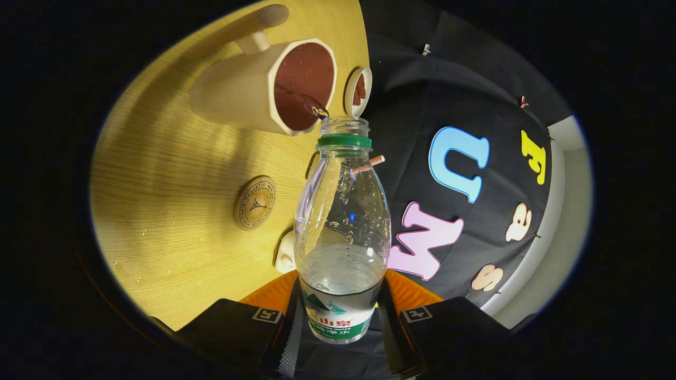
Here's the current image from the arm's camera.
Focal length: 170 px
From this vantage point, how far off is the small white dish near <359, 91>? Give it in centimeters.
Approximately 46.0 cm.

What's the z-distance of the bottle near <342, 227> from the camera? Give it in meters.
Its depth is about 0.086 m.

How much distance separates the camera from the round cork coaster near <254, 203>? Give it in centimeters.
It's about 24.4 cm away.

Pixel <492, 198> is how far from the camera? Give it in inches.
It's roughly 22.0 in from the lens.

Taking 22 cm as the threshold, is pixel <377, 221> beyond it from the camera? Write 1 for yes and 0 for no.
0

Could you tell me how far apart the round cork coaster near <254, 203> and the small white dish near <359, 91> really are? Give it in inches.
About 19.5 in apart.

